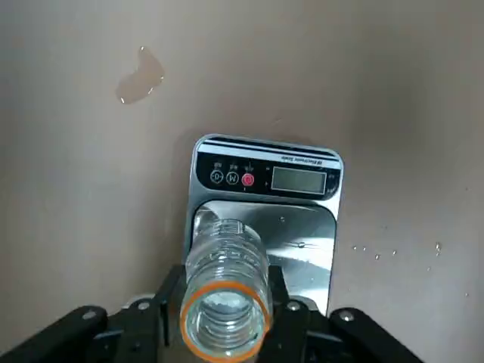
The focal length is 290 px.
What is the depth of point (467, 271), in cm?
34.9
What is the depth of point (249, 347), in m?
0.12
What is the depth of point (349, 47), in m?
0.30
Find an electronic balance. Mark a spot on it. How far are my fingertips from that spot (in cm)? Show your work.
Where the fingertips would meet: at (227, 280), depth ≈ 15.6 cm
Electronic balance: at (277, 187), depth ≈ 27.8 cm
Forward = object depth - fingertip depth = 27.8 - 15.6 = 12.2 cm
Right of the fingertips ≈ 4.1 cm
Down from the fingertips ≈ -4.9 cm
Total distance = sqrt(forward^2 + right^2 + down^2) = sqrt(12.2^2 + 4.1^2 + (-4.9)^2) = 13.8 cm
